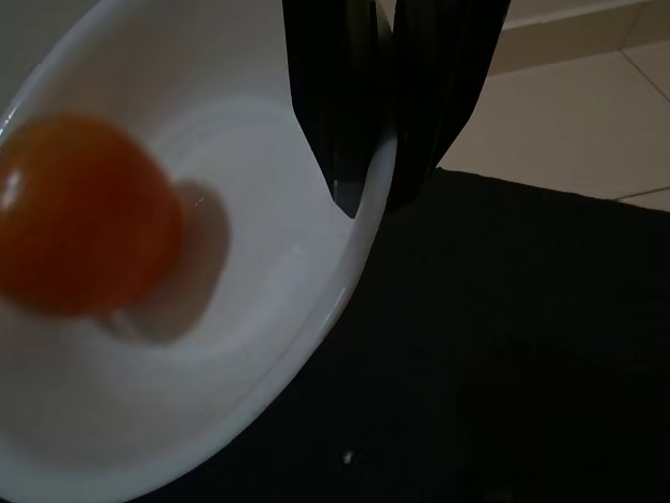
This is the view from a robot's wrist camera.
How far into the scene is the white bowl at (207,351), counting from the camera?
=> 130 millimeters
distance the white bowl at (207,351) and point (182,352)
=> 9 millimeters
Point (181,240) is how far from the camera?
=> 146 millimeters
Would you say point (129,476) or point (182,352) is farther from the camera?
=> point (182,352)
